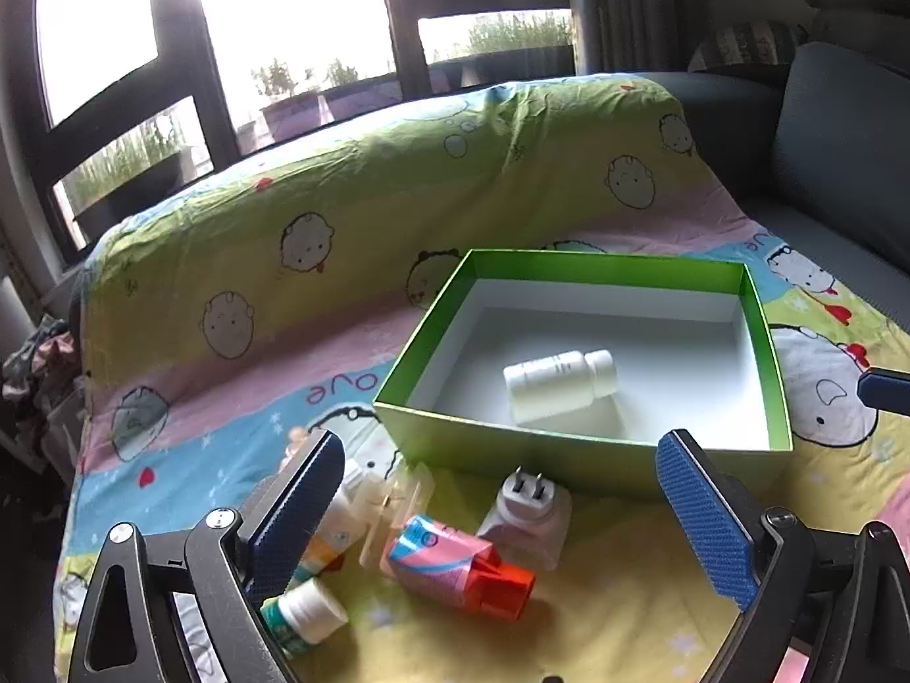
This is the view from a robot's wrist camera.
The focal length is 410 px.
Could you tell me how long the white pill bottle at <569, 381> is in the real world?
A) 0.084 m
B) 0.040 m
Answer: A
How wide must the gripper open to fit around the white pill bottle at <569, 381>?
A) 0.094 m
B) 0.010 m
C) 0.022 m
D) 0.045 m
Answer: D
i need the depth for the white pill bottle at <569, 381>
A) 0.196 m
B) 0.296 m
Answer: B
